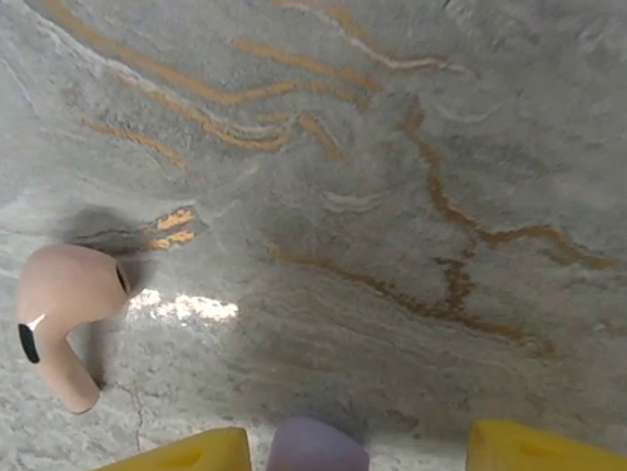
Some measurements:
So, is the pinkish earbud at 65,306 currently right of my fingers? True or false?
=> False
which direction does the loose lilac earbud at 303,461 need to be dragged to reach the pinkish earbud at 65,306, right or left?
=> Left
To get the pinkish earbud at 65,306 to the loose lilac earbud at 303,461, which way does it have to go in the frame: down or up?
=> Down
